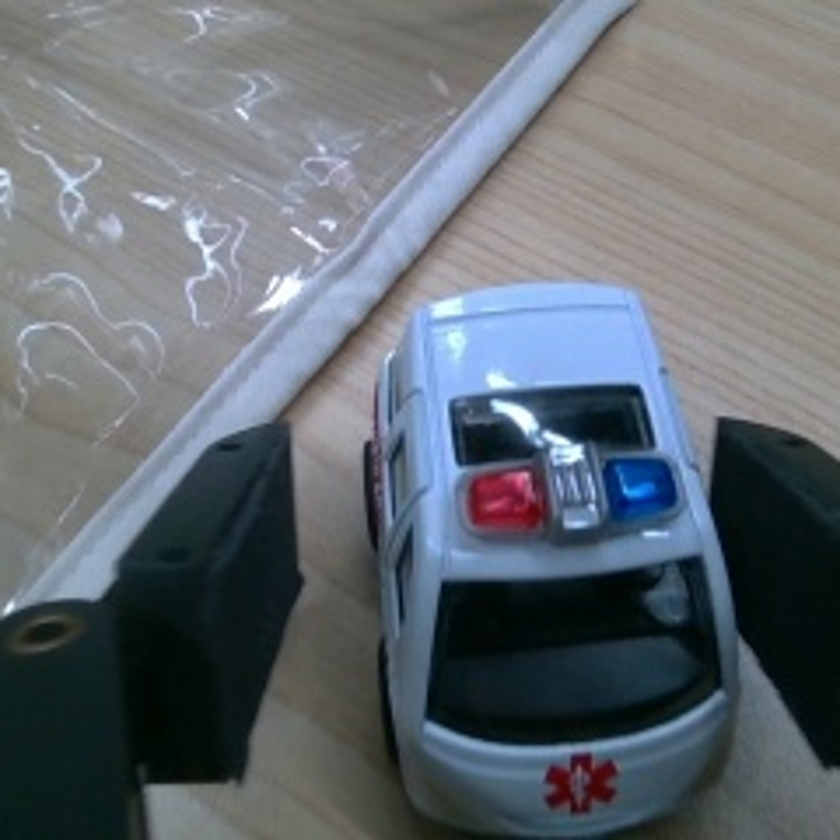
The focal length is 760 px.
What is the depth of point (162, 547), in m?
0.067
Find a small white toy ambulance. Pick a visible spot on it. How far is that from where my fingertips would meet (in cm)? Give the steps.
Where the fingertips would meet: pixel (499, 478), depth ≈ 11.2 cm
Small white toy ambulance: pixel (558, 645), depth ≈ 7.7 cm
Forward = object depth - fingertip depth = 7.7 - 11.2 = -3.5 cm
Right of the fingertips ≈ 0.3 cm
Down from the fingertips ≈ 1.5 cm
Straight-line distance = √(forward² + right² + down²) = √((-3.5)² + 0.3² + 1.5²) = 3.8 cm
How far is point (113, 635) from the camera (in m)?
0.061
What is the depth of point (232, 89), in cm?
16.3
